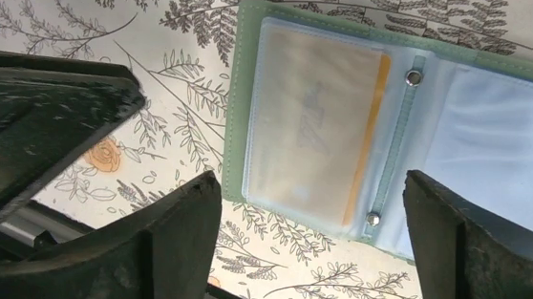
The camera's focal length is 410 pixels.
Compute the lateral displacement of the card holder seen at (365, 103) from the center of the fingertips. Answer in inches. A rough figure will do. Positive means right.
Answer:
1
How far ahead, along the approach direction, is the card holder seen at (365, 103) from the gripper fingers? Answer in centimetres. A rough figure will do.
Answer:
4
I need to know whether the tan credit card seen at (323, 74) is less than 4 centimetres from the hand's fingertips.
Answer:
No.
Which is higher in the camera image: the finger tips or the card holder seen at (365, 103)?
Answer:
The card holder seen at (365, 103).
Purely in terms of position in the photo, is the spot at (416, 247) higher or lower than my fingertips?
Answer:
Lower.
